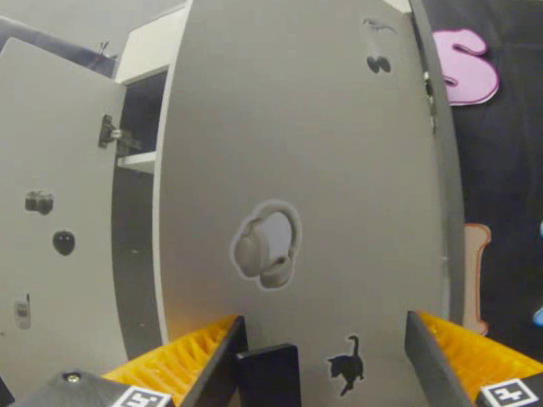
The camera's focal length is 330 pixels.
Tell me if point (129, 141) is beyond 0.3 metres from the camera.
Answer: Yep.
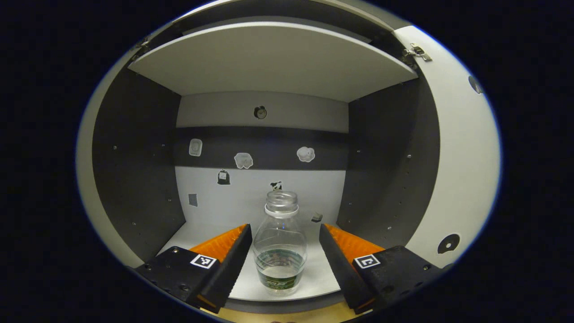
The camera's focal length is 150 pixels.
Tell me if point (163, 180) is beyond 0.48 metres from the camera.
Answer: Nope.
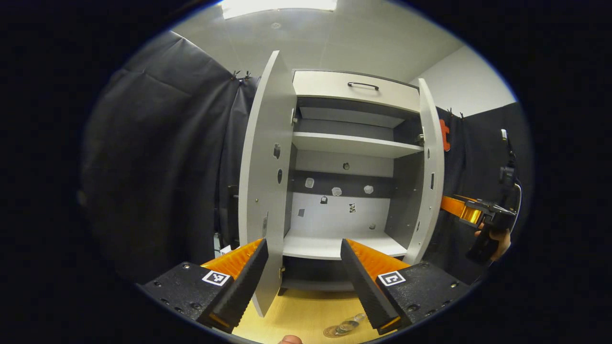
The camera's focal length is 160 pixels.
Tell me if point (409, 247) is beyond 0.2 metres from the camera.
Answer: Yep.
